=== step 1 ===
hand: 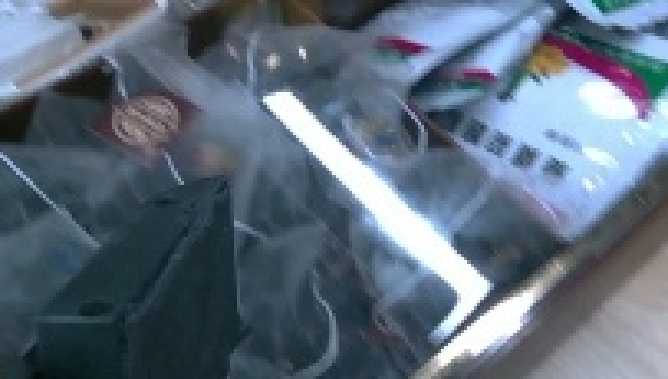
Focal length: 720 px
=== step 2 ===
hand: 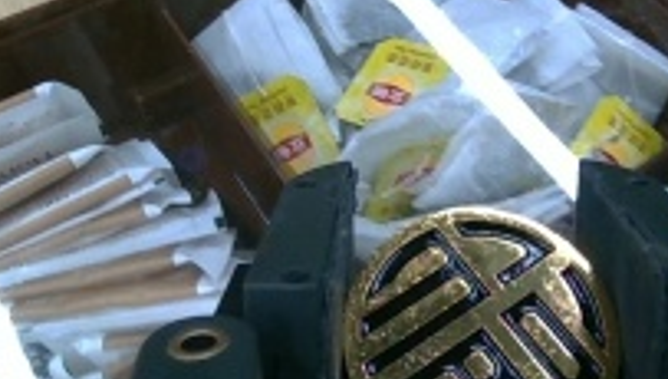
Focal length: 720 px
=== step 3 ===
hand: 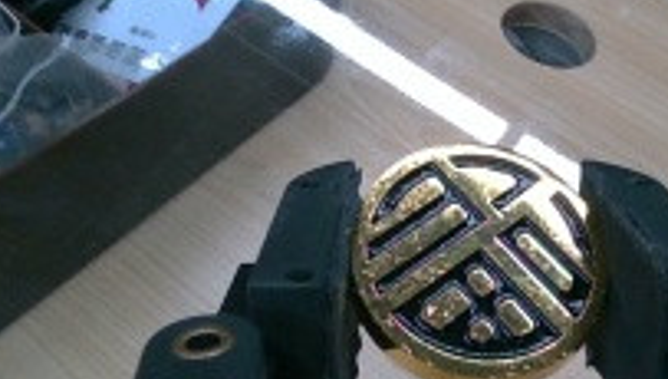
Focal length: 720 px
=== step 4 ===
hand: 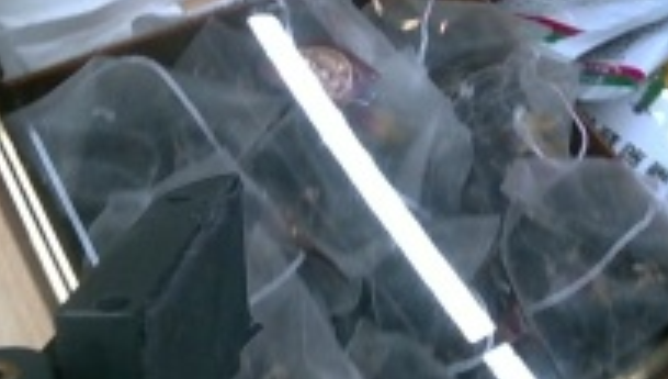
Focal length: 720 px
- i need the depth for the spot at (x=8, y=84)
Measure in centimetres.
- approximately 15.9cm
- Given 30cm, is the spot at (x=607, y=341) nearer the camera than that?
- yes
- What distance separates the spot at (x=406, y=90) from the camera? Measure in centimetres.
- approximately 16.6cm
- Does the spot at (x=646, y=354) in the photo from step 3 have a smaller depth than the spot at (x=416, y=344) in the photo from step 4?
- yes
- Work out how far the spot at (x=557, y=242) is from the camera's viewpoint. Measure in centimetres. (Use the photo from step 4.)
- approximately 15.9cm
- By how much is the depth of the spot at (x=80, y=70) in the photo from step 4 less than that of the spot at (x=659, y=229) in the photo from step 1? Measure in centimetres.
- 3.2cm
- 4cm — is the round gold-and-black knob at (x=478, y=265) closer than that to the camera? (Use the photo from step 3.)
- no
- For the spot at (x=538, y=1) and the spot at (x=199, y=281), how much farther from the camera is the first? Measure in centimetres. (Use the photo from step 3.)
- approximately 11.9cm
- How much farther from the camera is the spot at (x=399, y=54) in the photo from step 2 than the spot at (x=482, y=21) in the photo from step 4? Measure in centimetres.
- 3.1cm
